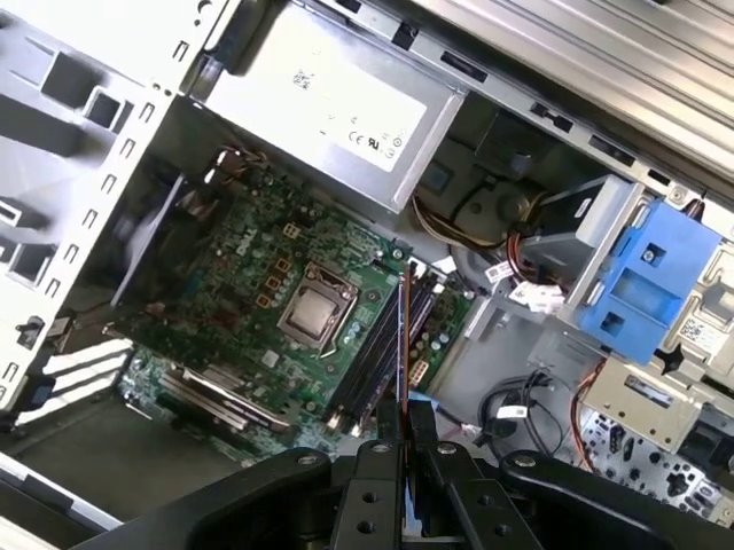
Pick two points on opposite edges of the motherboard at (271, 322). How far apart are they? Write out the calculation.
Real span ≈ 24.3 cm
Edge pixels: (201, 438), (340, 210)
Apparent span = √((340 − 201)² + (438 − 210)²) = 267 px
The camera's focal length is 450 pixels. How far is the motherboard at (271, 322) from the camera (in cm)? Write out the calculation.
Depth = focal length × real span ÷ apparent span = 450 × 24.3 ÷ 267 = 41.0 cm
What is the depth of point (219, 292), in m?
0.407
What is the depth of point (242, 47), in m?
0.253
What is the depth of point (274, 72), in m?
0.256
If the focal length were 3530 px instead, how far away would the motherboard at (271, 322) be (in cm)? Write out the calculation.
Depth = focal length × real span ÷ apparent span = 3530 × 24.3 ÷ 267 = 321.3 cm
